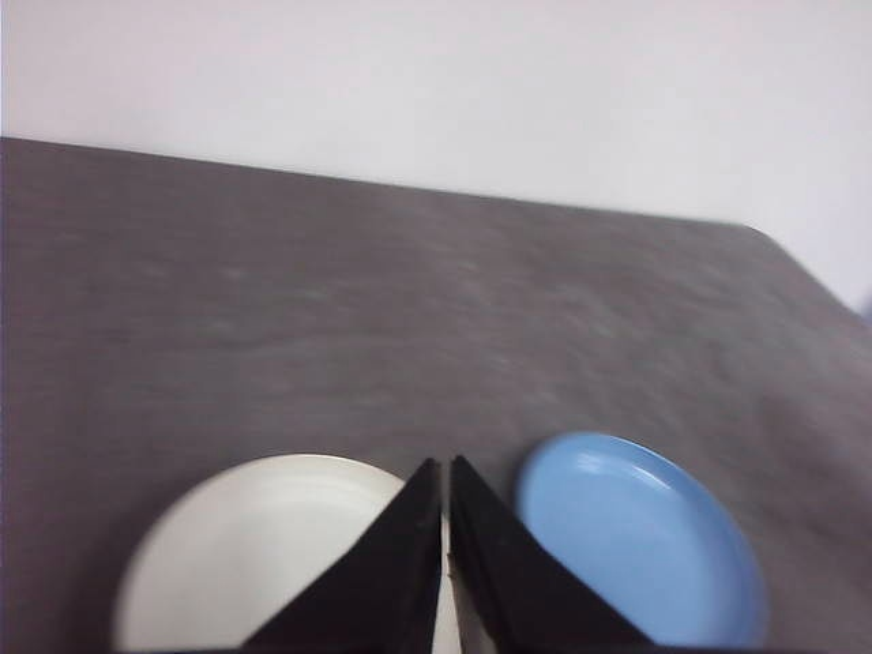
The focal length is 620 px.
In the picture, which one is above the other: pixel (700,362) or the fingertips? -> Pixel (700,362).
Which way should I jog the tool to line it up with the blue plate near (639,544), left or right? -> Right.
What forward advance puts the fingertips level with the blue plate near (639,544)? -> 29.8 centimeters.
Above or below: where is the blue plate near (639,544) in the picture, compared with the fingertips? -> Below.
